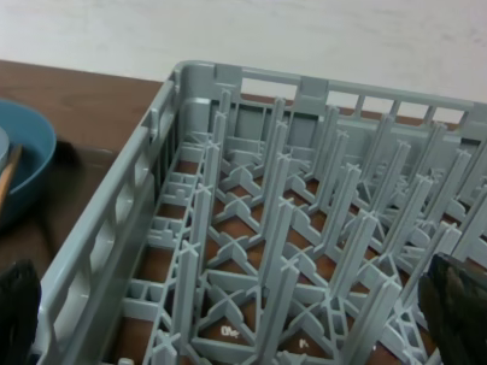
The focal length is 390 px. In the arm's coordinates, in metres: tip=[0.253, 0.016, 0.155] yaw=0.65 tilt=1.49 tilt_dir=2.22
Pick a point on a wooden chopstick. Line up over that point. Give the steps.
Wooden chopstick: pixel (4, 182)
Where the gripper would land: below the image
Offset right in the image ≈ -0.155 m
Offset up in the image ≈ 0.168 m
Image right, in the arm's axes = (cos(yaw), sin(yaw)) = (cos(0.65), sin(0.65)) = (0.796, 0.605)
Image up, in the arm's axes = (-sin(yaw), cos(yaw)) = (-0.605, 0.796)
Move = offset right * image right + offset up * image up = -0.155 * (0.796, 0.605) + 0.168 * (-0.605, 0.796) = (-0.225, 0.040) m
Goal = tip + move = (0.253, 0.016) + (-0.225, 0.040) = (0.028, 0.056) m
Length of the move = sqrt((-0.225)^2 + 0.040^2) = 0.229 m
Lined up before the move (within 0.02 m)? 0.229 >= 0.02, so no
